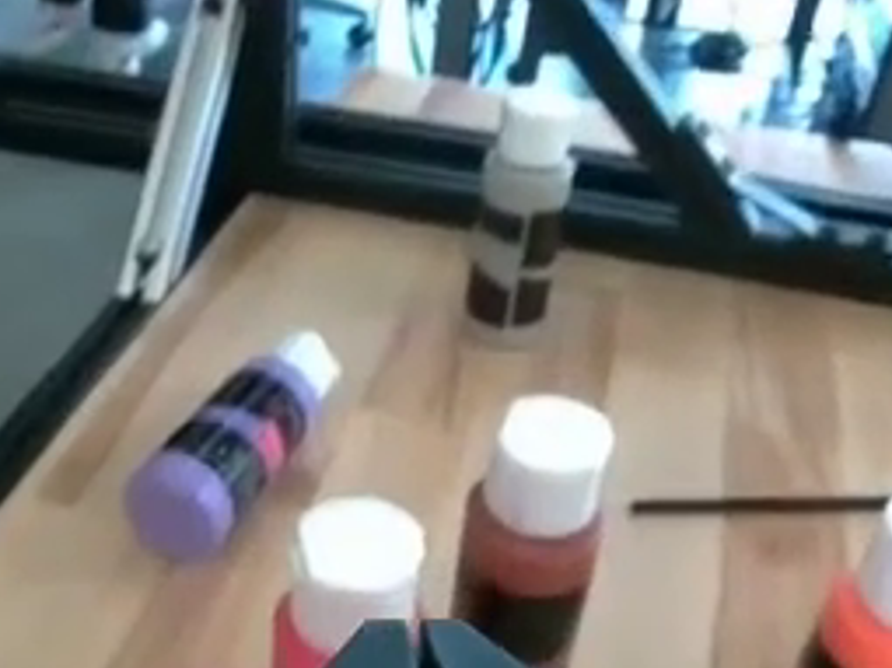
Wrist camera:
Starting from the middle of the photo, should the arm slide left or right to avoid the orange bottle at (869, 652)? left
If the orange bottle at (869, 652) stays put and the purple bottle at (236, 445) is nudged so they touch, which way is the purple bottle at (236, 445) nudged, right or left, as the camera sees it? right
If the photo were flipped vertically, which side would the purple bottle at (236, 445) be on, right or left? left
